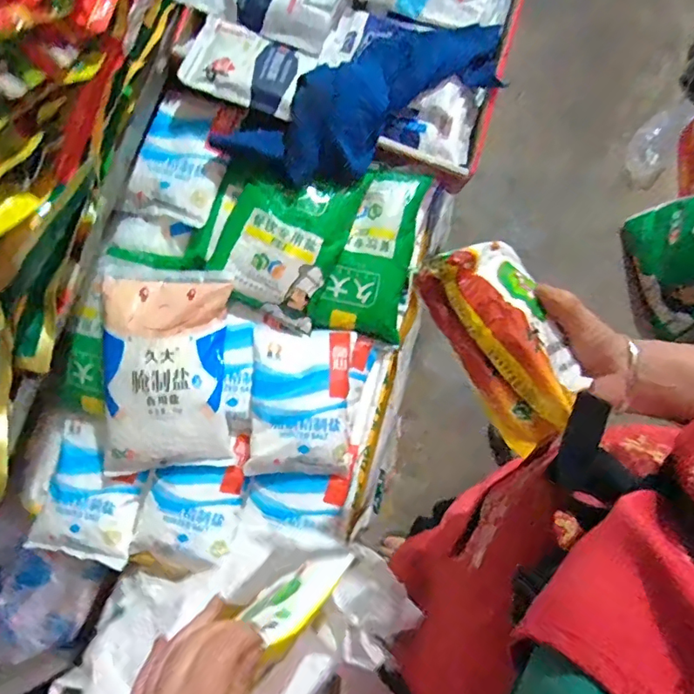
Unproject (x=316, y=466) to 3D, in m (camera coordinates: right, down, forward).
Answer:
(-0.034, 0.133, 0.589)

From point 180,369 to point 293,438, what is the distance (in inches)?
5.65

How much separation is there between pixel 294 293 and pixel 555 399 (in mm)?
341

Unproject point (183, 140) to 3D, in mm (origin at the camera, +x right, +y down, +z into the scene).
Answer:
(-188, -237, 606)

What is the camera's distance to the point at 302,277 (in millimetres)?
583

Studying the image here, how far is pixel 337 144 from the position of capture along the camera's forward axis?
22.45 inches

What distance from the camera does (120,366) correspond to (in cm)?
55.4

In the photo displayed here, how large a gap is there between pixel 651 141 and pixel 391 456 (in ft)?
3.466

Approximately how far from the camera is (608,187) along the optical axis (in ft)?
4.541

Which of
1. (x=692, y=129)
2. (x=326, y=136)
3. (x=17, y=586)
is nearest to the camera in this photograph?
(x=326, y=136)

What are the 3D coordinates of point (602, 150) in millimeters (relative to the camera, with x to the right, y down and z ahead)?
(656, -504, 1349)

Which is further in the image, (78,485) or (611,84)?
(611,84)

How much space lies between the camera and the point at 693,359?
0.395 meters

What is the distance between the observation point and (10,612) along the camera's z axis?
0.678 meters

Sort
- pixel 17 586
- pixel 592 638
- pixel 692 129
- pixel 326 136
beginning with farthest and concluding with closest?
pixel 692 129 > pixel 17 586 > pixel 326 136 > pixel 592 638

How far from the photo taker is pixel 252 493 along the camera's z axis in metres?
0.612

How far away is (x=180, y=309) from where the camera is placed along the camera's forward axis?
22.47 inches

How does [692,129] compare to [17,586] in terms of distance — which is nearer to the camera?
[17,586]

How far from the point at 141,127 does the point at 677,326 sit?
47.70 inches

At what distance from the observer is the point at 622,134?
137.8 cm

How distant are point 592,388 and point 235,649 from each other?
298 millimetres

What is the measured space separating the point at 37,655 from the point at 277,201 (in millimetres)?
658

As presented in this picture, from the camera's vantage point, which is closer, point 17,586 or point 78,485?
point 78,485
